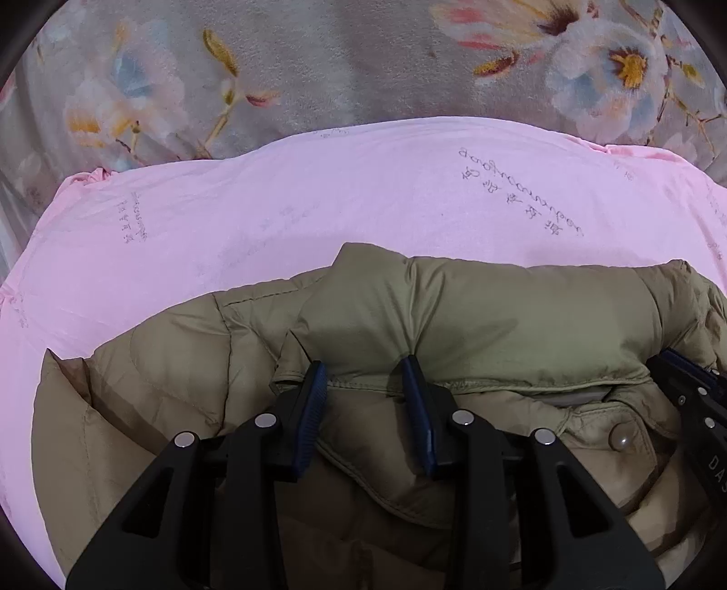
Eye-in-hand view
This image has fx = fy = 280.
> Camera distance of the surface at [274, 71]? Tell me briefly.
The scene depth at the surface at [274, 71] is 0.206 m.
> What's the camera depth reading for the surface at [410, 459]? Answer in a sentence.
From the viewpoint of this photo, the surface at [410, 459] is 0.082 m away.
> Answer this for the image: the surface at [564, 304] closer to the camera than the surface at [216, 267]?
yes
> Depth reading at the surface at [445, 318]? Tell me briefly.
The surface at [445, 318] is at a depth of 0.106 m.
